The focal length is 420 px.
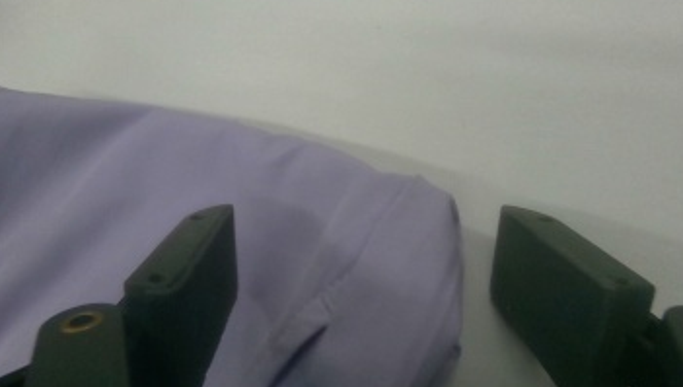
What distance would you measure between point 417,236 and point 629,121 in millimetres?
73

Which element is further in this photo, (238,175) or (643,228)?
(238,175)

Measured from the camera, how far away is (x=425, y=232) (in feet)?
0.316

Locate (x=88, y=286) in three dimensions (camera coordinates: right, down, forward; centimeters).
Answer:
(-8.1, 3.0, 13.2)

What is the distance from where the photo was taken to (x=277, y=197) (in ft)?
0.385

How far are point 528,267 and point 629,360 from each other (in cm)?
2.2

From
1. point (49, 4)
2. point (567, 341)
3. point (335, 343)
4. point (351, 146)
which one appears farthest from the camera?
point (49, 4)

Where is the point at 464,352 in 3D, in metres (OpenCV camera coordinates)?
(0.027, 0.035, 0.093)

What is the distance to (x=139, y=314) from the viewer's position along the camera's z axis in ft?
0.208

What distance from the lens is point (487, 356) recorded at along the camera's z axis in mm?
100

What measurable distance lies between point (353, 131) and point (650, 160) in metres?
0.085

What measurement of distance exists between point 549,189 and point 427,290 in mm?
52

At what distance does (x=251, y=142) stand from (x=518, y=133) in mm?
81

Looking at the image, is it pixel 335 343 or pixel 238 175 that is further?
pixel 238 175

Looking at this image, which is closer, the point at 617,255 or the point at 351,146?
the point at 617,255

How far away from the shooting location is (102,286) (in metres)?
0.130

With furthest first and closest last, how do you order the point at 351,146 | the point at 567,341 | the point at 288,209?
the point at 351,146 > the point at 288,209 > the point at 567,341

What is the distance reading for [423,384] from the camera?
0.277 feet

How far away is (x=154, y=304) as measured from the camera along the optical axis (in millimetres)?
63

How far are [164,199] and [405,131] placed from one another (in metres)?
0.083

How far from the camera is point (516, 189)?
12.0 cm

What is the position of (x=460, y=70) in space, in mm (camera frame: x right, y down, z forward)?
(40, -41, 144)

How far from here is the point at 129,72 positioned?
197 millimetres
